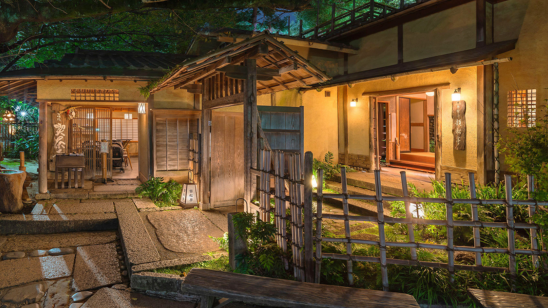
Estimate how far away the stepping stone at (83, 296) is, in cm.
463.7
